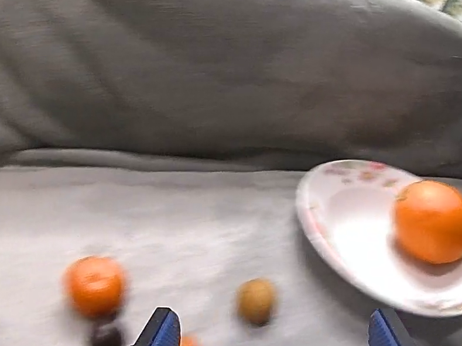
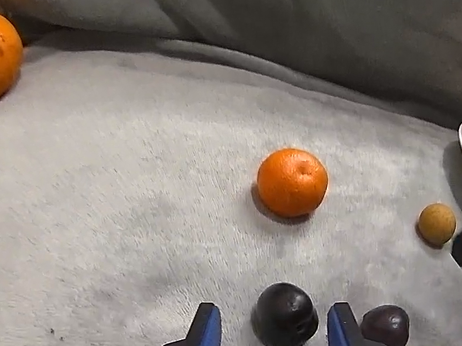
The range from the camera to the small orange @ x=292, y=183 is 179 mm.
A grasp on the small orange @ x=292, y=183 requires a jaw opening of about 37 mm.
